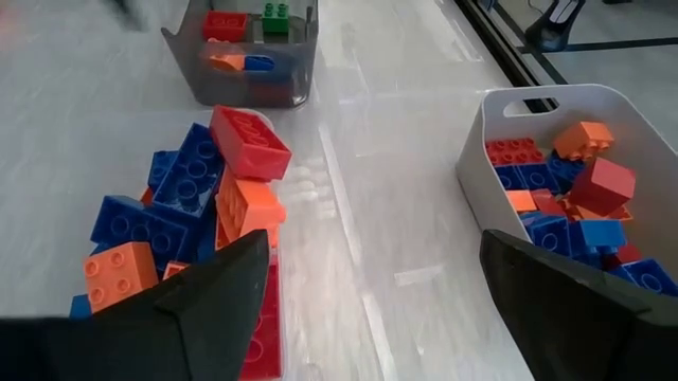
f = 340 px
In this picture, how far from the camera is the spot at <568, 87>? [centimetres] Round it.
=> Around 30 centimetres.
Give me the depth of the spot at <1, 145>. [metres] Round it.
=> It's 0.32 metres away.
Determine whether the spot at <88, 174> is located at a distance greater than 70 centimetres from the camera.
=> No
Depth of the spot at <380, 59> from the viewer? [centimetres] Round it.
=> Around 44 centimetres.
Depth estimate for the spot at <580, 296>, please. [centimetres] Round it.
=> 7 centimetres or so.
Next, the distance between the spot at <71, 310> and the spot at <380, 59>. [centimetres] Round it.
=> It's about 40 centimetres.
